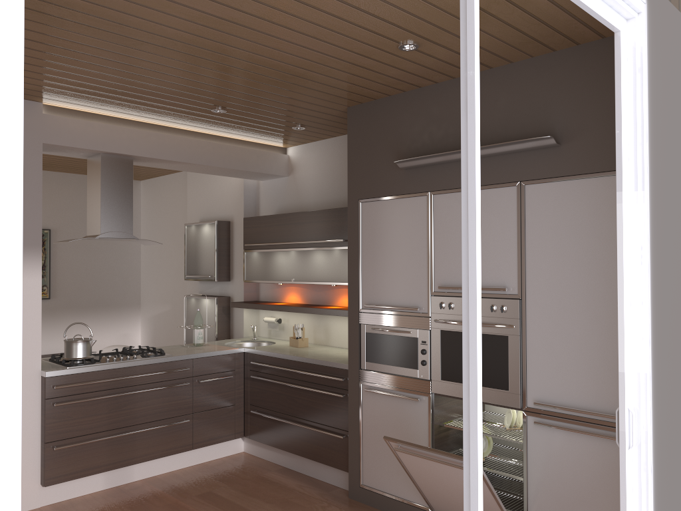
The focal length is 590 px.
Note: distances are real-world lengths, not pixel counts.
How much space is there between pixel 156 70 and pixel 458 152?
1.76m

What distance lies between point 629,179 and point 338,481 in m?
2.99

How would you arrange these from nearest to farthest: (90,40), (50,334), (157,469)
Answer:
(90,40) → (157,469) → (50,334)

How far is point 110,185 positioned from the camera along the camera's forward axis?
4.37 meters

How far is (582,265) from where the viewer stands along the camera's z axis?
2944mm

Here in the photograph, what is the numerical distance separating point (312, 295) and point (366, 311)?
1.34 metres

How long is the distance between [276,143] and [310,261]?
3.96 feet

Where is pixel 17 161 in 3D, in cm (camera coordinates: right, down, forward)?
(-40, -12, 72)

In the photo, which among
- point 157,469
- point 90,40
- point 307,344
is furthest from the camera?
point 307,344

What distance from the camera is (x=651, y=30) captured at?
2.30m

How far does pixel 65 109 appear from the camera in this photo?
410 cm

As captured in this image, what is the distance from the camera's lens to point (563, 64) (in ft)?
9.89

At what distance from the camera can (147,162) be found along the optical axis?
4700 mm

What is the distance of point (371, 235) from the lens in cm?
395

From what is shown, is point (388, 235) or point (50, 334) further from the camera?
point (50, 334)

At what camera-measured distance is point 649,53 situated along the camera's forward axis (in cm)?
228

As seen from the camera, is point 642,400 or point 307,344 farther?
point 307,344

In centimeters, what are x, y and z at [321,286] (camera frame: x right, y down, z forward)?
(-17, 27, 515)

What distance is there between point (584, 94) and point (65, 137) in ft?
10.9

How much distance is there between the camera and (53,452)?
12.8ft

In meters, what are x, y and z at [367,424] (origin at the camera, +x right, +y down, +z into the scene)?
(0.18, 1.13, 3.95)

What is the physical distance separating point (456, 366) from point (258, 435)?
212cm

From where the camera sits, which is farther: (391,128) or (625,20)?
(391,128)
